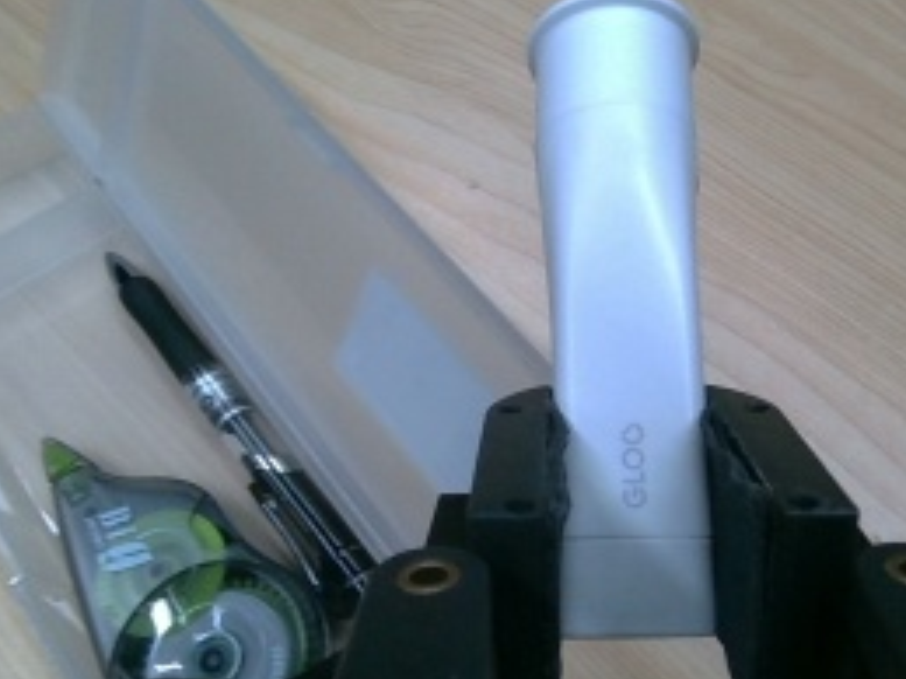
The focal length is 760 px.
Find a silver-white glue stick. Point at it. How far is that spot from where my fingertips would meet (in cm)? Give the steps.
Where the fingertips would meet: pixel (621, 453), depth ≈ 11.2 cm
Silver-white glue stick: pixel (624, 306), depth ≈ 10.5 cm
Forward = object depth − fingertip depth = 10.5 − 11.2 = -0.7 cm
Right of the fingertips ≈ 0.0 cm
Down from the fingertips ≈ -2.1 cm
Distance = √(forward² + right² + down²) = √((-0.7)² + 0.0² + (-2.1)²) = 2.2 cm
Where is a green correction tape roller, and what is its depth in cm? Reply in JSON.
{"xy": [180, 582], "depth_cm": 17.4}
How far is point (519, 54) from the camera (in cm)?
27.7
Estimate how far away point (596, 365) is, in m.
0.10
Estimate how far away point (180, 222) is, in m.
0.24
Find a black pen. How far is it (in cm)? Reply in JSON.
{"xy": [232, 432], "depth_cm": 21.2}
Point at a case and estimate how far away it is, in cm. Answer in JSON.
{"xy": [257, 253], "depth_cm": 23.9}
